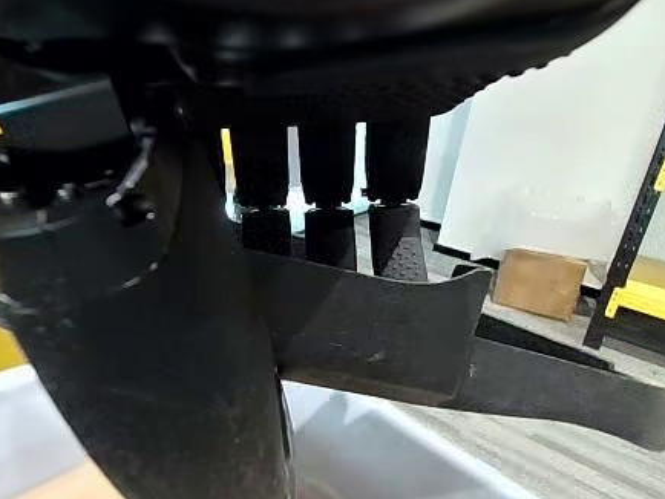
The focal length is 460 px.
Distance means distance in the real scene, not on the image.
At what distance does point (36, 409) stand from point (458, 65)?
352mm

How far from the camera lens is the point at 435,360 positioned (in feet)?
0.360

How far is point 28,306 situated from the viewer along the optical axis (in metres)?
0.057

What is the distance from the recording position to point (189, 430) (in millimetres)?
76

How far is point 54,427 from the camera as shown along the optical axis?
1.021 feet

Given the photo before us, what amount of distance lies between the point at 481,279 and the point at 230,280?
0.060 m

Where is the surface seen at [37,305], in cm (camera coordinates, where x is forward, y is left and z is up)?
(5.8, 3.9, -0.7)

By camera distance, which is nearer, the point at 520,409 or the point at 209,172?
the point at 209,172

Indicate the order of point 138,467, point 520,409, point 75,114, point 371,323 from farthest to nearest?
point 520,409
point 371,323
point 138,467
point 75,114

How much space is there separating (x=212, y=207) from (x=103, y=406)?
0.036 metres

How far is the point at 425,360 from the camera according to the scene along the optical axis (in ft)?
0.356

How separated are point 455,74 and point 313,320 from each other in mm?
54

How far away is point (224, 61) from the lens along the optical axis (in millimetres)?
59

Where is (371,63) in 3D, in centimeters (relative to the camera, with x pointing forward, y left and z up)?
(6.4, -0.5, 2.6)

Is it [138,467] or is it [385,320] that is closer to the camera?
[138,467]

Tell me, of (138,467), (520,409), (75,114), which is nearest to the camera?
(75,114)

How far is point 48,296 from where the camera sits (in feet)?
0.187

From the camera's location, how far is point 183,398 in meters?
0.071

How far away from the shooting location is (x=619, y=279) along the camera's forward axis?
1284 millimetres

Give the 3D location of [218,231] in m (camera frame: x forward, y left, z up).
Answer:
(0.072, 0.018, 0.003)

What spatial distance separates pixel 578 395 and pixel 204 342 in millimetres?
122
